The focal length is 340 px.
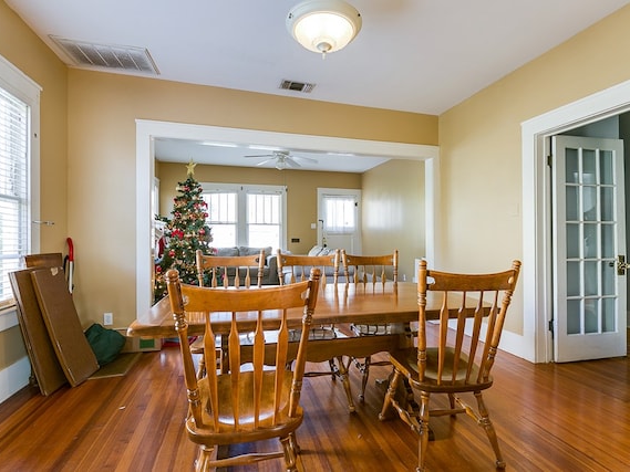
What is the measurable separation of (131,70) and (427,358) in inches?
137

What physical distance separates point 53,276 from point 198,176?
192 inches

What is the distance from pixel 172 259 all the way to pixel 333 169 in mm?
4686

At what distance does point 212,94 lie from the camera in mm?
3506

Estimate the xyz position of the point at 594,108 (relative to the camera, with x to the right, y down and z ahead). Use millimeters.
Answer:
(2028, -924, 2408)

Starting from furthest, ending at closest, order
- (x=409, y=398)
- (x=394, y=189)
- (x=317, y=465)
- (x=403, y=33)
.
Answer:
(x=394, y=189), (x=403, y=33), (x=409, y=398), (x=317, y=465)

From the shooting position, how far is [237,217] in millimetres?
7530

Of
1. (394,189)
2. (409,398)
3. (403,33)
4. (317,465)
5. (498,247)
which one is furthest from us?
(394,189)

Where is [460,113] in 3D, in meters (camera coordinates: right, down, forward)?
(1.65, -1.39, 3.82)

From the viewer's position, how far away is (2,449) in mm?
1825

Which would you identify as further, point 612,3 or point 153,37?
point 153,37

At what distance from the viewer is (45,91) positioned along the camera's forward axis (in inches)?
113

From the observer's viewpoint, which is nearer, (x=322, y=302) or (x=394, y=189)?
(x=322, y=302)

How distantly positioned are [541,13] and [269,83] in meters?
2.30

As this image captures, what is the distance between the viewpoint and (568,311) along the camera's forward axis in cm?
296

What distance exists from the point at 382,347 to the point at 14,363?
2544mm

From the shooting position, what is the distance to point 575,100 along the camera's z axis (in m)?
2.55

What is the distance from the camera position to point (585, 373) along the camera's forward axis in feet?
8.83

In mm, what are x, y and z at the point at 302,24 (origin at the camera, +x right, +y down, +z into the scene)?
(-70, -1282, 2085)

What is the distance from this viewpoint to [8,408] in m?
2.26

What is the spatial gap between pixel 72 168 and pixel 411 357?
3319 millimetres

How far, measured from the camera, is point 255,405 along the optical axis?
3.92ft

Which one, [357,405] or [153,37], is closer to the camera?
[357,405]
